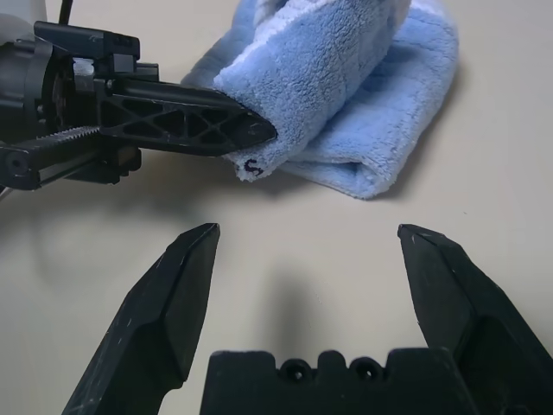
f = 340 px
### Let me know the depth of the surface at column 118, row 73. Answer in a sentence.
The z-distance from the camera to the surface at column 118, row 73 is 15.0 centimeters.

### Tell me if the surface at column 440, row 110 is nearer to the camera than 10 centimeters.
Nope.

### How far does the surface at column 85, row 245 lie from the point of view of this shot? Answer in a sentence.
From the lens, the surface at column 85, row 245 is about 21.7 centimeters away.

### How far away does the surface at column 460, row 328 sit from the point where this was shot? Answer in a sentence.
The distance between the lens and the surface at column 460, row 328 is 8.0 centimeters.

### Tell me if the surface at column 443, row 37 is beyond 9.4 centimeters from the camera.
Yep.

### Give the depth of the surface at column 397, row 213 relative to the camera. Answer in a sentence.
Measured from the camera, the surface at column 397, row 213 is 17.8 centimeters away.

